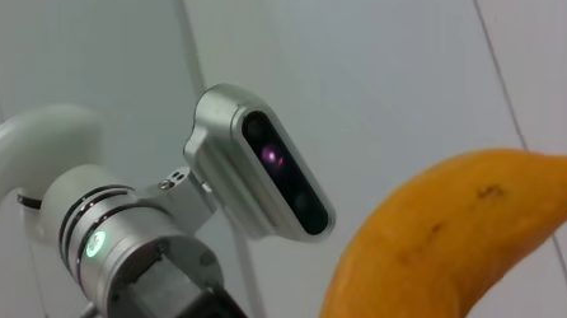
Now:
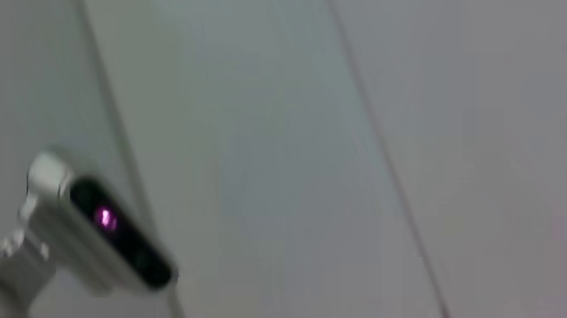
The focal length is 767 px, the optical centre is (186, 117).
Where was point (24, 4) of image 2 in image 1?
[129, 5]
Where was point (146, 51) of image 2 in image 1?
[253, 48]
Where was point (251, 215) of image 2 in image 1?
[361, 208]
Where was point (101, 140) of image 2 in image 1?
hidden
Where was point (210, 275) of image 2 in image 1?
[310, 274]
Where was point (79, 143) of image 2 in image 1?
[176, 142]
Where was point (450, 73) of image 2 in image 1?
out of view
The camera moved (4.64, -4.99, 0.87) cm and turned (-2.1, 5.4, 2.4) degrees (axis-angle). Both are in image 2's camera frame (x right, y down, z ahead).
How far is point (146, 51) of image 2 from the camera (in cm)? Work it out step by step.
In image 1: (253, 48)
Lens distortion: small
Corrected for the turn = (253, 48) rotated by (2.1, -5.4, -2.4) degrees = (177, 19)
Shift in y = 19 - 51 = -32 px
Pixels from centre = 19 - 117 = -98 px
Depth = (focal length × move down - pixels from centre × move ahead) / shift = (767 × (-4.99) - (-98) × 0.87) / (-32) = (-3827.33 - (-85.26)) / (-32) = -3742.07 / (-32) = 116.9 cm
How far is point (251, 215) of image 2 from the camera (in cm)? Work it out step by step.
In image 1: (361, 208)
Lens distortion: small
Corrected for the turn = (361, 208) rotated by (2.1, -5.4, -2.4) degrees = (289, 173)
Shift in y = 173 - 215 = -42 px
Pixels from centre = 173 - 117 = 56 px
Depth = (focal length × move down - pixels from centre × move ahead) / shift = (767 × (-4.99) - 56 × 0.87) / (-42) = (-3827.33 - 48.72) / (-42) = -3876.05 / (-42) = 92.3 cm
